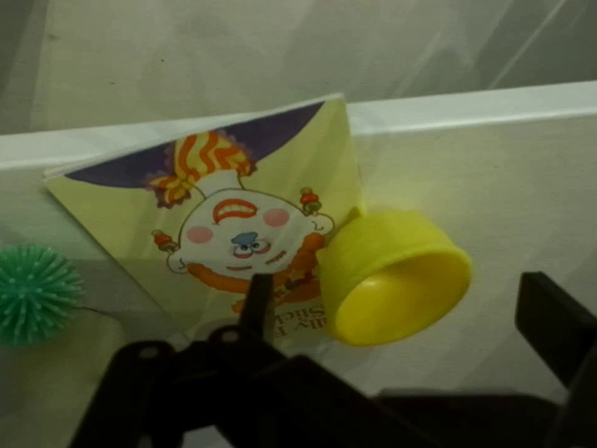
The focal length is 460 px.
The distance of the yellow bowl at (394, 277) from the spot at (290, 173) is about 2.4 inches.
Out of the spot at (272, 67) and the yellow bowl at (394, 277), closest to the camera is the yellow bowl at (394, 277).
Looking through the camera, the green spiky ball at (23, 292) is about 6.5 inches away.
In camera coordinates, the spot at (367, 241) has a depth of 6.5 inches.
